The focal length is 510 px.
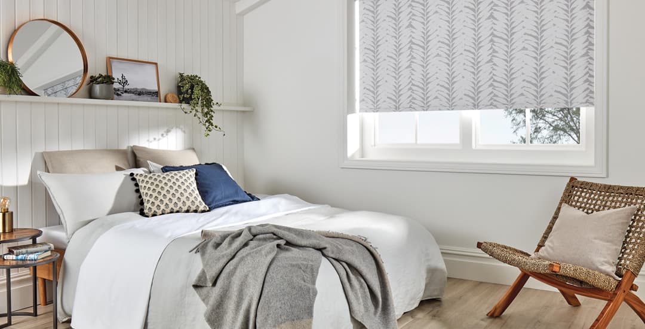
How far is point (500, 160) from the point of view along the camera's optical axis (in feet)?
12.4

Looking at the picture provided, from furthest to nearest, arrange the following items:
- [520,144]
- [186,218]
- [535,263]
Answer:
1. [520,144]
2. [186,218]
3. [535,263]

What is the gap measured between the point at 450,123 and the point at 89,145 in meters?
2.75

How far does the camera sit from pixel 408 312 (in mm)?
3051

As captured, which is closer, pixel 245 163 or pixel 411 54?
pixel 411 54

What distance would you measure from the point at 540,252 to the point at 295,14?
2937 millimetres

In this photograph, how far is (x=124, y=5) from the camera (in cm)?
397

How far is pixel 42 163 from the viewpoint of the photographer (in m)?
3.47

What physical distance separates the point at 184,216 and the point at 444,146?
2.08m

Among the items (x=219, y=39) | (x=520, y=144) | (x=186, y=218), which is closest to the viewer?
(x=186, y=218)

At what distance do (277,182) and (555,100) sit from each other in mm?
2519

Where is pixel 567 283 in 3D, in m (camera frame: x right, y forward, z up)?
(1.26, 2.59, -0.61)

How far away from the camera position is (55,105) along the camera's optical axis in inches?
140

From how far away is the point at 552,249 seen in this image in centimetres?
283

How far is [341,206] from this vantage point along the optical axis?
4.40 m

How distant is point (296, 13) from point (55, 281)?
2.97m

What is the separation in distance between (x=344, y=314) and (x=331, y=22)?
9.28 feet

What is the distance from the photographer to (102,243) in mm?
2787

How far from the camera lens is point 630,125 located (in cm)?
313

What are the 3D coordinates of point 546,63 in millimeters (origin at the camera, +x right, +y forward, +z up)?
(1520, 3441, 688)

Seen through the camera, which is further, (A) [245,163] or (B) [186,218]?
(A) [245,163]

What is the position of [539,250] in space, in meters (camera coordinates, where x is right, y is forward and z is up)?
(1.28, 2.99, -0.51)

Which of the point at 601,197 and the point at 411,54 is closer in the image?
the point at 601,197
